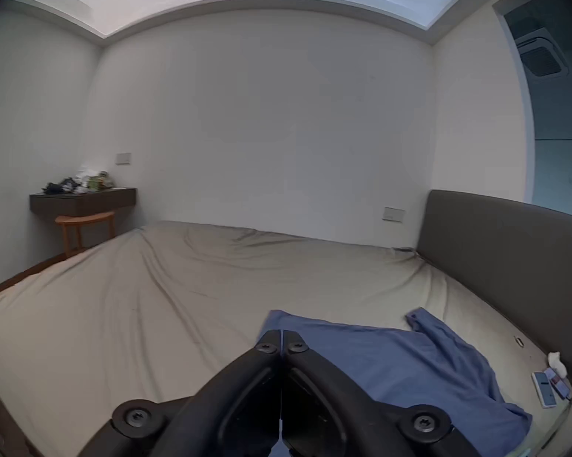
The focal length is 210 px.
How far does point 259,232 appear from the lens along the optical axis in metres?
1.417

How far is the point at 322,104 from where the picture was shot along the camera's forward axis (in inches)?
50.35

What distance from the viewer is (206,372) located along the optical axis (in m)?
0.340

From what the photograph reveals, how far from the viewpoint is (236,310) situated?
0.573 metres

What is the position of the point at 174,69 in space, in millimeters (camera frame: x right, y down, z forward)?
(-883, -1287, 1219)

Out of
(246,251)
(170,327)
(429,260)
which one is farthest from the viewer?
(429,260)

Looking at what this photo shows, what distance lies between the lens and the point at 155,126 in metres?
1.325

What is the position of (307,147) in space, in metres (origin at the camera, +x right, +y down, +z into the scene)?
(0.144, -0.547, 1.348)

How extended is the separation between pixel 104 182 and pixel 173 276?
1.237 m

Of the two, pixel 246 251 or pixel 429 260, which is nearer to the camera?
pixel 246 251

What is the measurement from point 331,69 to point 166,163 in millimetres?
1395

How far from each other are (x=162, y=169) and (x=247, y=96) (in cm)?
83.0

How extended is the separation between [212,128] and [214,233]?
75.2 centimetres

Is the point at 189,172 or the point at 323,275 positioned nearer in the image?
the point at 323,275

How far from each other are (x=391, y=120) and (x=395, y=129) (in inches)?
2.70

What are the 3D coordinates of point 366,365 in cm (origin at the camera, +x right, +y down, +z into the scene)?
(18.9, 31.8, 39.9)

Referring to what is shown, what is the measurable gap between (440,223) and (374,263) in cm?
57.1

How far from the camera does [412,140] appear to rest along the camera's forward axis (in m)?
1.298

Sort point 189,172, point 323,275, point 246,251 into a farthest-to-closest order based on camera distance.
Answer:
point 189,172 → point 246,251 → point 323,275

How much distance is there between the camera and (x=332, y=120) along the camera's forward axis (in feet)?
4.269

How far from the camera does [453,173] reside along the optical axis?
1.103 m

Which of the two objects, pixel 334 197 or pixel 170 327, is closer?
pixel 170 327

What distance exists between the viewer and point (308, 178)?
139.1 centimetres
